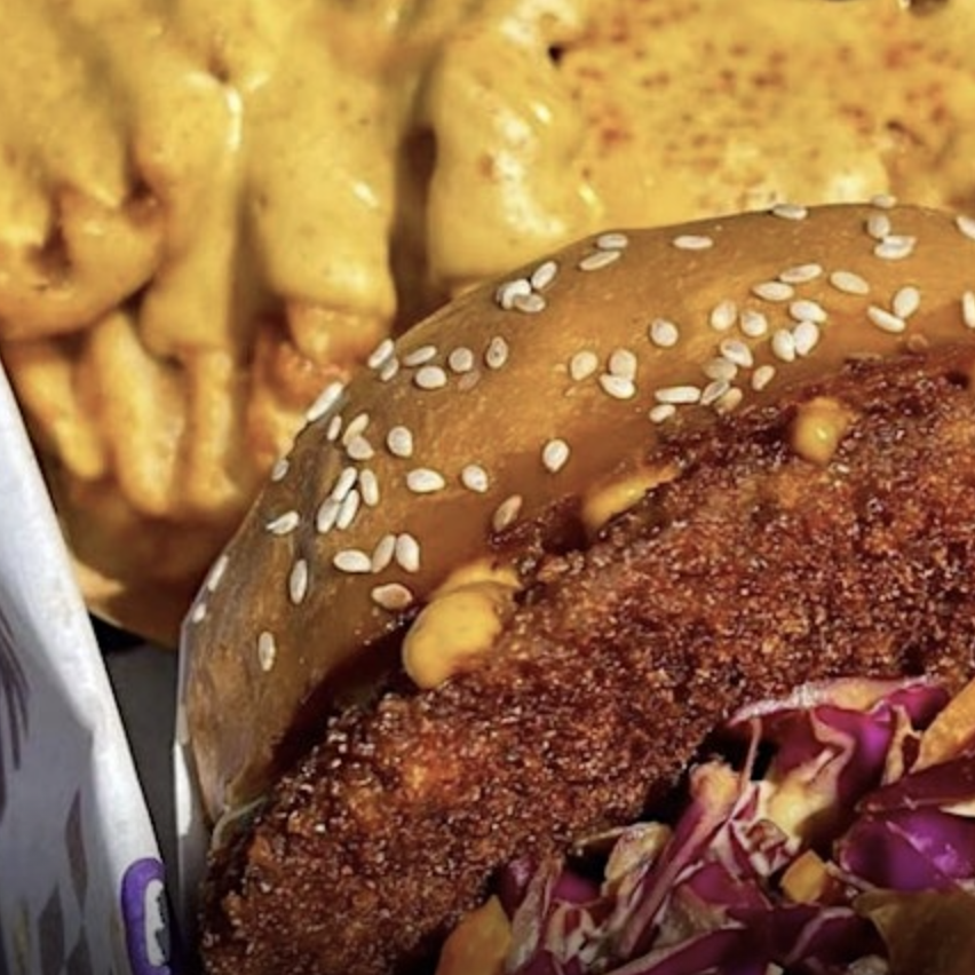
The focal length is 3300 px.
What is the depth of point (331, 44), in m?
0.38
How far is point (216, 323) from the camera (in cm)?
38.3
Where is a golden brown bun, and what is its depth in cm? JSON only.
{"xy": [585, 415], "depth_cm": 34.2}
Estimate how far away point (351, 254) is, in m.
0.37
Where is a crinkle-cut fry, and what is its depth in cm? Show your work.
Pixel: (137, 414)
Endpoints: (113, 314), (164, 516)
Apparent span = √((164 − 113)² + (516 − 314)²) = 208 px
Actual span ≈ 2.5 cm
Distance from the camera = focal length × actual span / apparent span = 3300 × 2.5 / 208 = 39.7 cm
